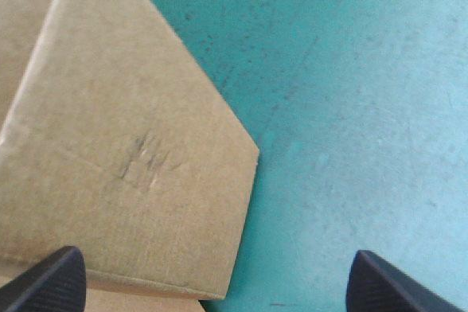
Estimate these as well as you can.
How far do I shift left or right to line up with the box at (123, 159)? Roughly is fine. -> My estimate is 0.03 metres left.
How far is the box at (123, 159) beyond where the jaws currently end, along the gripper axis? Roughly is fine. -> 0.04 metres in the pointing direction.
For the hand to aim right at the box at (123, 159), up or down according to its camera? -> Camera frame says up.
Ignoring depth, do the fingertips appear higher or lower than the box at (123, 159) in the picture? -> The fingertips are lower in the picture.
